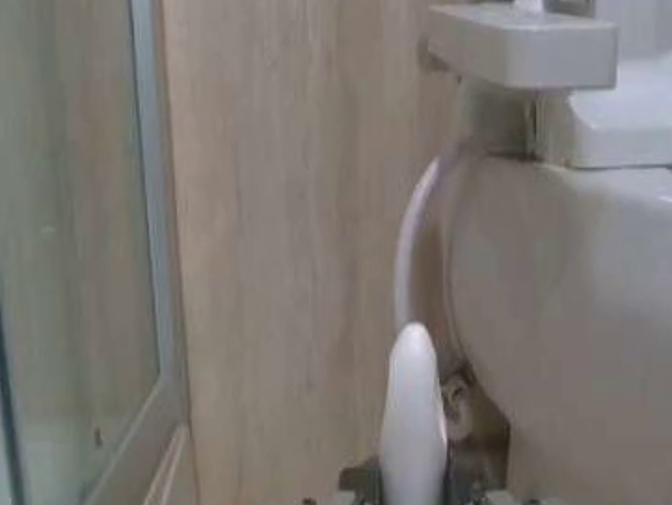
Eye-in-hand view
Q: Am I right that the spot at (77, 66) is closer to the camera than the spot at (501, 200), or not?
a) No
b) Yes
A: a) No
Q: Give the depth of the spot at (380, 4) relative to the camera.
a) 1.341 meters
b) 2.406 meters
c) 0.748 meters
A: c) 0.748 meters
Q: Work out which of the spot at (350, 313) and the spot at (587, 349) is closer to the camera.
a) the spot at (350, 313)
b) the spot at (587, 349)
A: b) the spot at (587, 349)
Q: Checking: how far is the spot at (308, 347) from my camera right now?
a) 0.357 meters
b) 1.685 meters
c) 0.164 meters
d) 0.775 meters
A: d) 0.775 meters
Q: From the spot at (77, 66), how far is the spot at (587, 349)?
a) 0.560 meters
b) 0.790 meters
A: a) 0.560 meters
